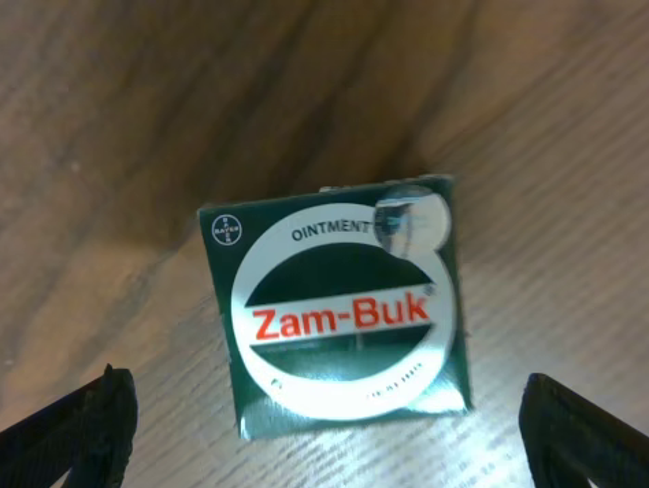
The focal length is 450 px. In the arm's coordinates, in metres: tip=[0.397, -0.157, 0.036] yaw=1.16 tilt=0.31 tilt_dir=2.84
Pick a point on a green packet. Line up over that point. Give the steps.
Green packet: at (333, 259)
Going straight down, the gripper lands at: (329, 374)
Error right in the image ≈ 0.002 m
Error up in the image ≈ 0.029 m
Image right, in the arm's axes = (cos(yaw), sin(yaw)) = (cos(1.16), sin(1.16)) = (0.399, 0.917)
Image up, in the arm's axes = (-sin(yaw), cos(yaw)) = (-0.917, 0.399)
Move = error right × image right + error up × image up = 0.002 × (0.399, 0.917) + 0.029 × (-0.917, 0.399) = (-0.026, 0.013) m
New position = tip + move = (0.397, -0.157) + (-0.026, 0.013) = (0.371, -0.144) m
Distance to move = √((-0.026)² + 0.013²) = 0.029 m
Lined up already (within 0.02 m)? 0.029 ≥ 0.02, so no
